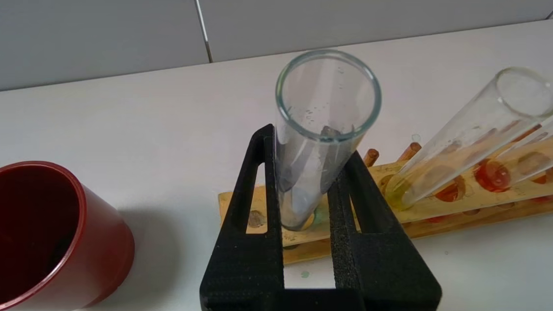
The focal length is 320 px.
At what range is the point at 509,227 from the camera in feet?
0.875

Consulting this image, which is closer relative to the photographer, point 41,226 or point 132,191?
point 41,226

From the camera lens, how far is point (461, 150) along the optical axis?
4.43 inches

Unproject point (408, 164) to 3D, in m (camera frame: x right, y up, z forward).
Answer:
(0.063, -0.004, 0.152)

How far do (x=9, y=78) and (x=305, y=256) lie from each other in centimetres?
34.4

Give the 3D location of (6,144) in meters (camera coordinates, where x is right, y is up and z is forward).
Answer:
(-0.264, 0.011, 0.303)

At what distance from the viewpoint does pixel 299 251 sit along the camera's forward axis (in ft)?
0.777

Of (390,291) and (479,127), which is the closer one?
(390,291)

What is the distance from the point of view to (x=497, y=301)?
0.240 metres

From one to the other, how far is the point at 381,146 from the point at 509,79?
0.686 ft

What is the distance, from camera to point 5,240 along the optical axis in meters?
0.207

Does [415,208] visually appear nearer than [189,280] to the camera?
Yes

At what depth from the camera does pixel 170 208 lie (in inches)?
10.79

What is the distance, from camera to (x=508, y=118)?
9.1cm

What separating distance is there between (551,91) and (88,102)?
0.364m

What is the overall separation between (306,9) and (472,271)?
27.0cm

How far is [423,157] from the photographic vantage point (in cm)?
13.6
